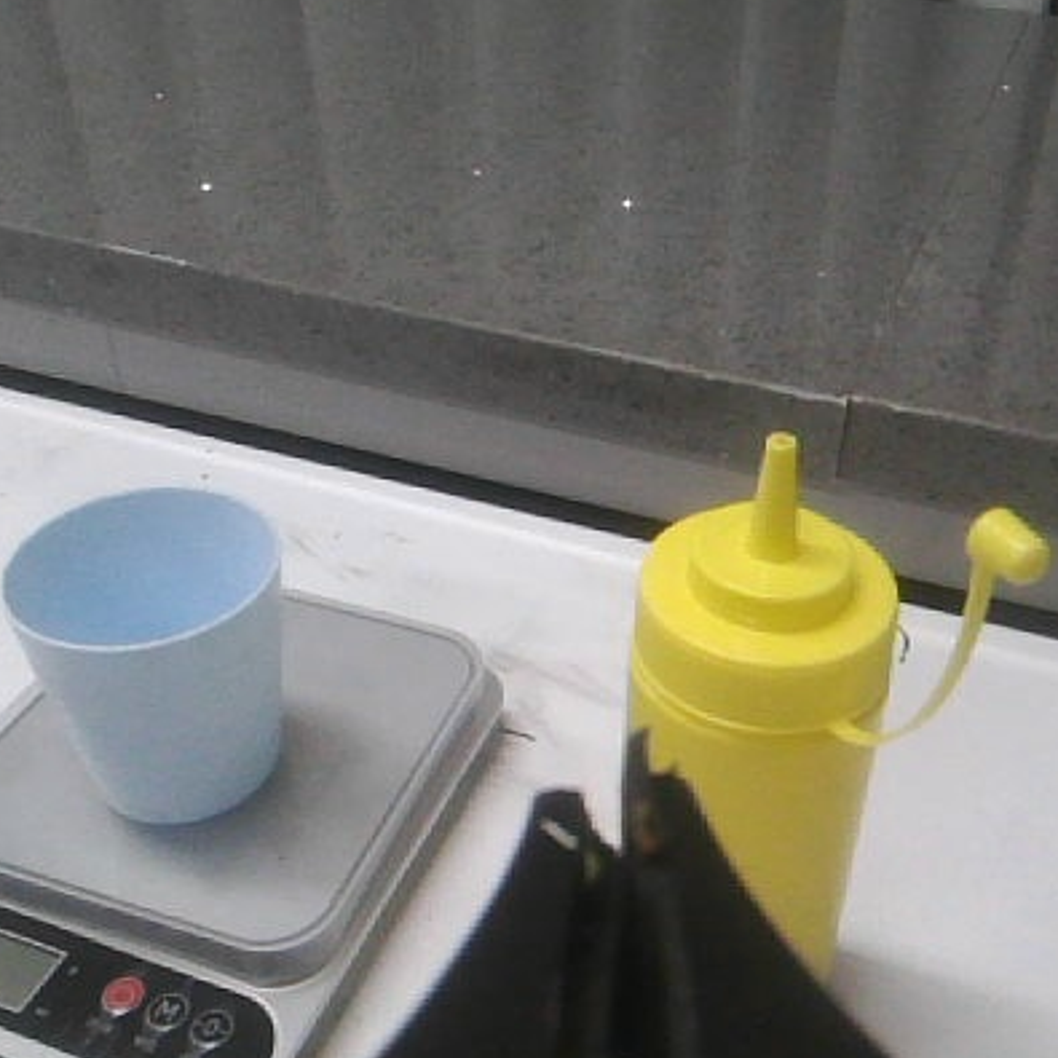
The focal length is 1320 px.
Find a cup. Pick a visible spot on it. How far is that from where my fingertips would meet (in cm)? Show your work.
Where the fingertips would meet: at (626, 888), depth ≈ 11.7 cm
Cup: at (151, 652), depth ≈ 34.3 cm
Ahead = object depth − fingertip depth = 34.3 − 11.7 = 22.6 cm
Right of the fingertips ≈ -11.7 cm
Down from the fingertips ≈ 0.1 cm
Total distance = √(ahead² + right² + down²) = √(22.6² + (-11.7)² + 0.1²) = 25.4 cm
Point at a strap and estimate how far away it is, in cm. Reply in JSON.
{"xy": [981, 585], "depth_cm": 24.1}
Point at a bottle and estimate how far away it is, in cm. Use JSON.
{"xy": [764, 719], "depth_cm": 29.8}
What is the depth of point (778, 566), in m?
0.298
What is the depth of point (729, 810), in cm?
32.1
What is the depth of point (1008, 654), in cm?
53.9
